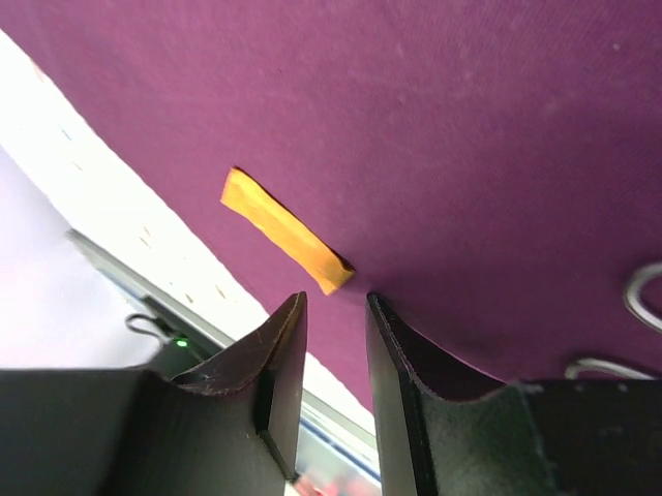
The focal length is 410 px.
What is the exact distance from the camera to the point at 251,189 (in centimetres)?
14.5

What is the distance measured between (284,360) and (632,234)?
73 millimetres

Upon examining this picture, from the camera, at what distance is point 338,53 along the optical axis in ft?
0.277

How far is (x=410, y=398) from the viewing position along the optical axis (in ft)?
0.217

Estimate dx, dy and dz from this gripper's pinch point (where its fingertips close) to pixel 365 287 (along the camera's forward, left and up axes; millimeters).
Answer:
(-6, -11, 6)

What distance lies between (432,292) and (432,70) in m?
0.066

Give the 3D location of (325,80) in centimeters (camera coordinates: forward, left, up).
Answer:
(9.2, 0.3, 4.0)

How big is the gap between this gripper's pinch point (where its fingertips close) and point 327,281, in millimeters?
11

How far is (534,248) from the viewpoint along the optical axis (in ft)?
0.285

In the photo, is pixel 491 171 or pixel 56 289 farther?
pixel 56 289

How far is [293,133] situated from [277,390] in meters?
0.067

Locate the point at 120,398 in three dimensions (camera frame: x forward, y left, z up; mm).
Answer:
(32, 18, -12)

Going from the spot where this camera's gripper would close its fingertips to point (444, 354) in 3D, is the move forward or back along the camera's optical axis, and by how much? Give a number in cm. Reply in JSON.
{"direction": "back", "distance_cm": 5.9}

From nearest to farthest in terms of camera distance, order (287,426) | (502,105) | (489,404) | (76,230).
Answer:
(489,404)
(502,105)
(287,426)
(76,230)

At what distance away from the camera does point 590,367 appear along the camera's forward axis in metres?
0.099

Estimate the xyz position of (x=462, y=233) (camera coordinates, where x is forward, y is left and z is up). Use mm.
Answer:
(97, -30, 5)

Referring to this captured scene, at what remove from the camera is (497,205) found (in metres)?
0.085

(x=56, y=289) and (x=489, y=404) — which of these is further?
(x=56, y=289)

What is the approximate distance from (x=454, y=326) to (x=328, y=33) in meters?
0.088

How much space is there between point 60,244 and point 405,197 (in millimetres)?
635

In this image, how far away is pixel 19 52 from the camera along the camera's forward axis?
21.4 cm

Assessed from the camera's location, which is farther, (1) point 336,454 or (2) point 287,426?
(1) point 336,454

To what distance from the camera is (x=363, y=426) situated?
286 millimetres

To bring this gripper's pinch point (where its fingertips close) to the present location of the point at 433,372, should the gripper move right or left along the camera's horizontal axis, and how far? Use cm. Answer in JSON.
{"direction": "right", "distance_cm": 2.0}

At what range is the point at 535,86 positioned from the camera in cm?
6.5

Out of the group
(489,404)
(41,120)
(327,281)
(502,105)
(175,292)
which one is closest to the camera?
(489,404)

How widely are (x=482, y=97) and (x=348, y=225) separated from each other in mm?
61
